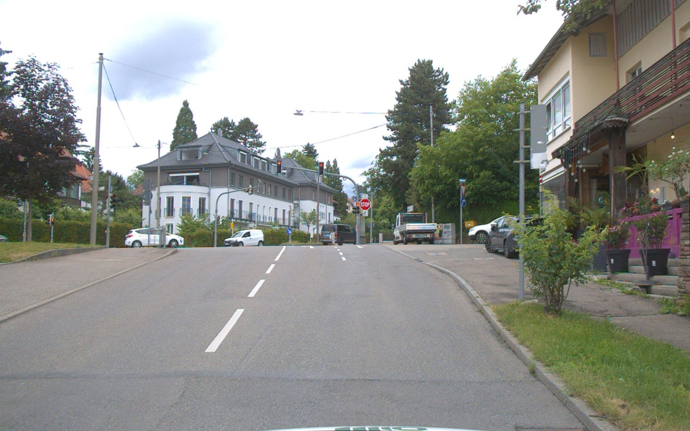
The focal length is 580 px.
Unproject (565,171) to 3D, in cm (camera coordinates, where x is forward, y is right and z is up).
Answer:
(1879, 695, 127)

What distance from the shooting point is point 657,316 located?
8914 millimetres

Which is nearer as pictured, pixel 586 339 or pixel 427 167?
pixel 586 339

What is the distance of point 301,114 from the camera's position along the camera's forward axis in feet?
107

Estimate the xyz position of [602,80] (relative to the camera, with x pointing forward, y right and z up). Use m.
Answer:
(19.92, 8.63, 4.32)

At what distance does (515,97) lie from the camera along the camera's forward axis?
4012 cm

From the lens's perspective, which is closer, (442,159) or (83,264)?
(83,264)

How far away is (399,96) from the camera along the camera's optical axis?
55745 mm

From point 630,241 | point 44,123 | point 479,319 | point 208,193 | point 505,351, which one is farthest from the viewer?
point 208,193

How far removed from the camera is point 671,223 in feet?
38.6

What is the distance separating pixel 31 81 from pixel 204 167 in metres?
46.5

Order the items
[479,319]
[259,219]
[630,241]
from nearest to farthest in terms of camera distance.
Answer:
[479,319], [630,241], [259,219]

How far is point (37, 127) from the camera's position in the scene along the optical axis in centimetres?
2514

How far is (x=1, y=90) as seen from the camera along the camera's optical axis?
196ft

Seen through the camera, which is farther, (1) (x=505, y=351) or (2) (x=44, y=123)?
(2) (x=44, y=123)

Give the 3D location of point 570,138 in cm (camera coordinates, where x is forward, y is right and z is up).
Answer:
(2052, 779, 248)

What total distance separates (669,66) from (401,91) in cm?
4677

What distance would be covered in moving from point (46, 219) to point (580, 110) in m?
54.3

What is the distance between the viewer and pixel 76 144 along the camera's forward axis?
25.9m

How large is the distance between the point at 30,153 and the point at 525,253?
22746 millimetres

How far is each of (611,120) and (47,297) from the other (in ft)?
46.1

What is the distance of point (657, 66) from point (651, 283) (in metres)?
5.52

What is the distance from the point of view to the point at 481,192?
38.1m
